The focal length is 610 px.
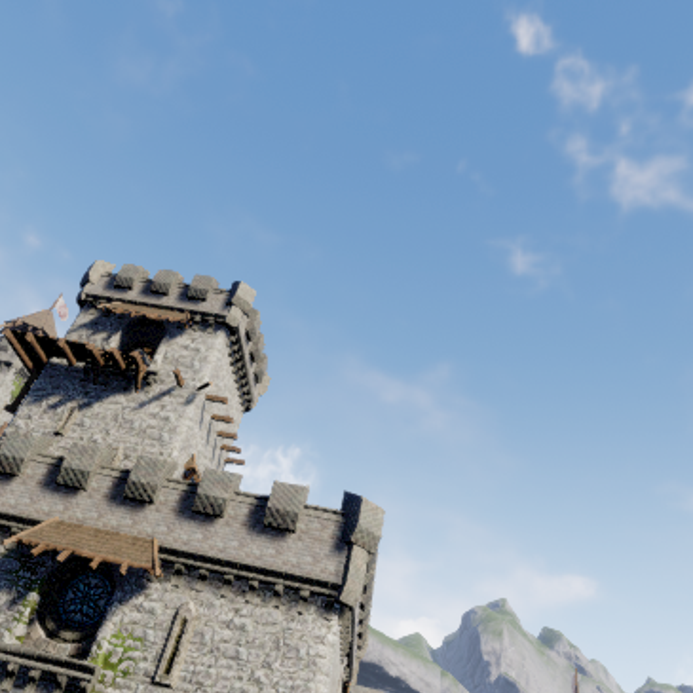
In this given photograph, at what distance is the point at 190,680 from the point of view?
72.1 feet

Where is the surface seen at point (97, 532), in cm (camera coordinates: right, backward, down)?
(-996, -2456, 738)

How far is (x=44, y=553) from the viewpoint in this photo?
2460 centimetres

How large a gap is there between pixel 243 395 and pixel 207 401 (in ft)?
24.9

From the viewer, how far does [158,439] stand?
33743 mm

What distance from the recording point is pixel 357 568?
78.7 feet

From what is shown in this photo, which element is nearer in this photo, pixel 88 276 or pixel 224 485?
pixel 224 485

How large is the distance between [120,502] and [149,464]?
1.84 m

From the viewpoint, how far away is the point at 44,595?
2402 cm

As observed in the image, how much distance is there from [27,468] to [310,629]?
45.4ft

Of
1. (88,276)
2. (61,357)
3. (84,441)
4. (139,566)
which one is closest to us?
(139,566)

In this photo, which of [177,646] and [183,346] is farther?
[183,346]

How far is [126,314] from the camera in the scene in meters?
39.2

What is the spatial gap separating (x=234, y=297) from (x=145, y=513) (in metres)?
17.0

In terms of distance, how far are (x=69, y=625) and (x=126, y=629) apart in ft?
8.66

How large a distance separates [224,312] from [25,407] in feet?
41.4

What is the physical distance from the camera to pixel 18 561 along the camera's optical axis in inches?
961

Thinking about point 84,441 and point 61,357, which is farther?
point 61,357

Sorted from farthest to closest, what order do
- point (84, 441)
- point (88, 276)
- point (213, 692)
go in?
point (88, 276) → point (84, 441) → point (213, 692)

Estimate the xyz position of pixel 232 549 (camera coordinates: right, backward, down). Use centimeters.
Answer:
(-453, -2433, 796)

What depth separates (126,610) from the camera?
23353mm

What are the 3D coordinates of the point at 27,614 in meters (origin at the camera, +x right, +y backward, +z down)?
(-11.96, -23.16, 9.97)

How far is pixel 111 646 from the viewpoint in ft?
74.2
